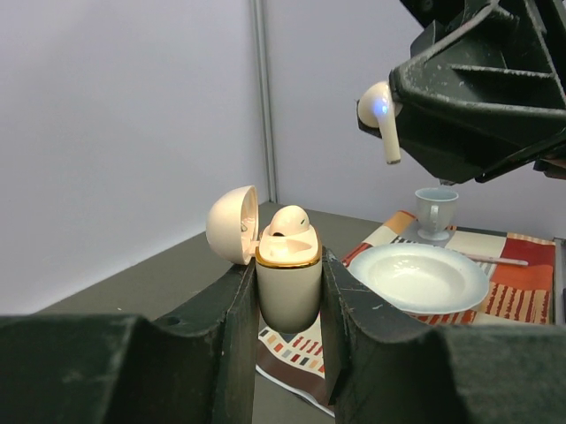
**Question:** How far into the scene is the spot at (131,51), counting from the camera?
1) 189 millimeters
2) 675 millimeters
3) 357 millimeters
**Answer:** 2

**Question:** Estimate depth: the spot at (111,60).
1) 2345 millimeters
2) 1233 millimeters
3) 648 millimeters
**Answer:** 3

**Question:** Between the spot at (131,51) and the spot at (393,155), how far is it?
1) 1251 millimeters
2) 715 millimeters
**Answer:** 2

